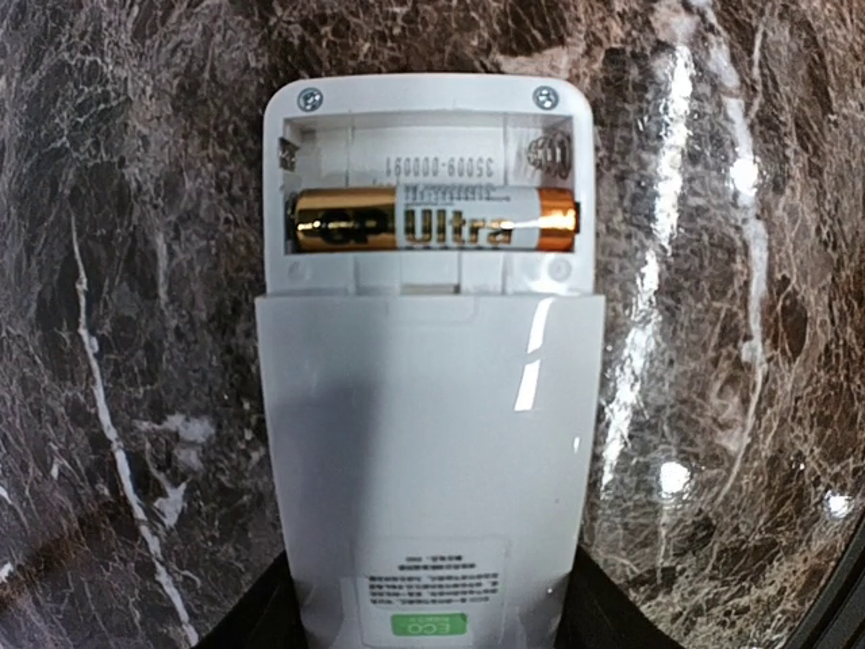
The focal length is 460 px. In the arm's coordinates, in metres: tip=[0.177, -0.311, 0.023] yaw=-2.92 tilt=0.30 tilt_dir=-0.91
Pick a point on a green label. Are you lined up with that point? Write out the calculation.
Green label: pixel (452, 622)
Spot straight below the gripper: (432, 571)
Offset right in the picture ≈ 0.006 m
Offset up in the picture ≈ 0.001 m
Picture right, in the arm's axes = (cos(yaw), sin(yaw)) = (cos(-2.92), sin(-2.92)) = (-0.976, -0.220)
Picture up, in the arm's axes = (-sin(yaw), cos(yaw)) = (0.220, -0.976)
Move = offset right × picture right + offset up × picture up = 0.006 × (-0.976, -0.220) + 0.001 × (0.220, -0.976) = (-0.006, -0.002) m
Target = tip + move = (0.177, -0.311) + (-0.006, -0.002) = (0.171, -0.313) m
Length of the move = √((-0.006)² + (-0.002)²) = 0.006 m
Lined up (within 0.02 m)? 0.006 < 0.02, so yes
